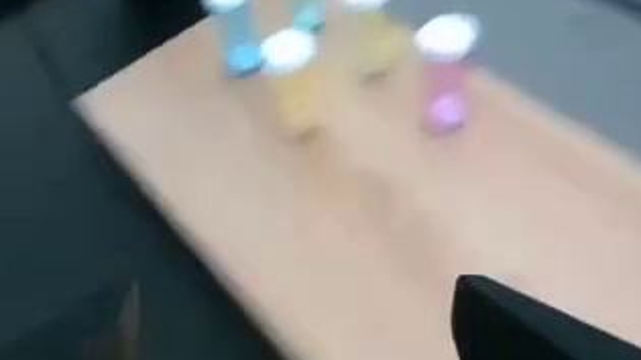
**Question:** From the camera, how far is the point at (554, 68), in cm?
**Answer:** 167.7 cm

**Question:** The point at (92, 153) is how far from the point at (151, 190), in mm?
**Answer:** 110 mm

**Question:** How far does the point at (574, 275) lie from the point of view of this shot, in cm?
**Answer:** 31.5 cm

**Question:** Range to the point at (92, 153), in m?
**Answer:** 0.467 m

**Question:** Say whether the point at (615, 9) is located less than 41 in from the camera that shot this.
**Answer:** No

